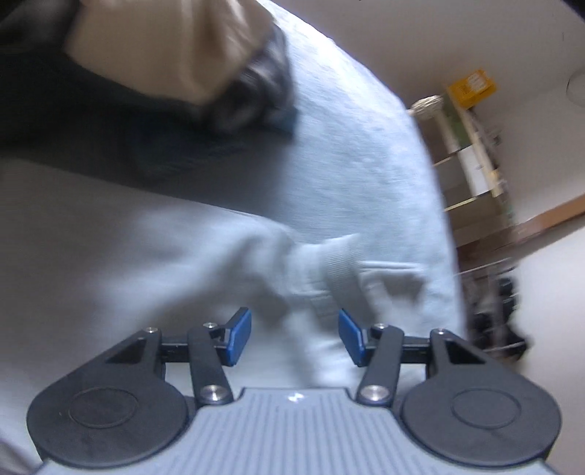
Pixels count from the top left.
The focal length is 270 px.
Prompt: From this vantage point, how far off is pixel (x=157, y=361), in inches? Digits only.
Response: 3.1

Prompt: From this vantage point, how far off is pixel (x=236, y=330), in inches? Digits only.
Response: 4.4

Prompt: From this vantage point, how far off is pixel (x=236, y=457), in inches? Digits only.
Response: 1.7

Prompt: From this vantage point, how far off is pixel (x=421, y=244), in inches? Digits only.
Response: 19.8

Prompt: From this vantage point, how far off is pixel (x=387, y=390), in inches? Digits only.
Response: 2.5

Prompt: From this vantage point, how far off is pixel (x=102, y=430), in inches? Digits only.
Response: 1.6

